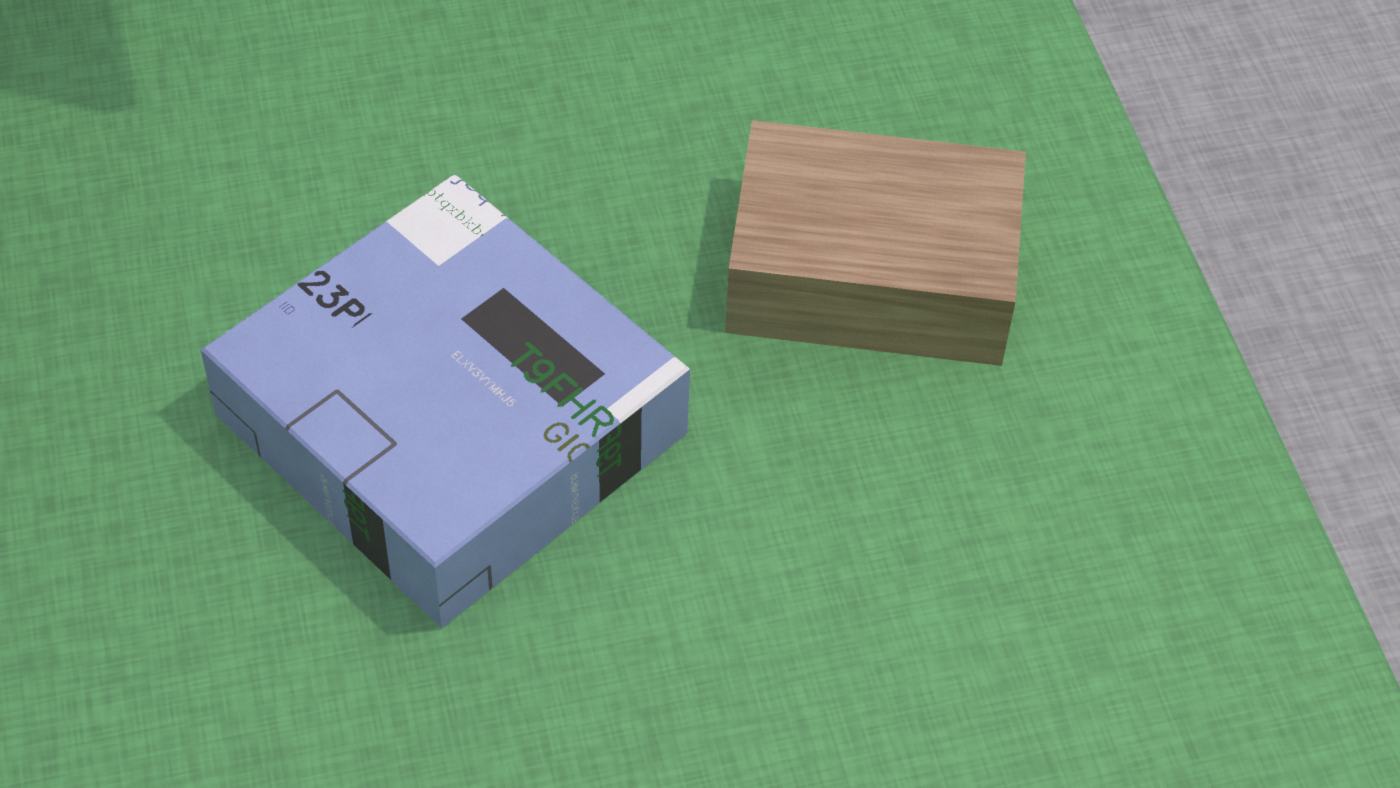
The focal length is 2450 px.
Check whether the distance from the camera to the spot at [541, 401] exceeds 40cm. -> yes
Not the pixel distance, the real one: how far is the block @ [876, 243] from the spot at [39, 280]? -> roughly 21.9cm
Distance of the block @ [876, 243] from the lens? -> roughly 62.2cm
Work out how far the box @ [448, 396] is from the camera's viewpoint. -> roughly 58.8cm
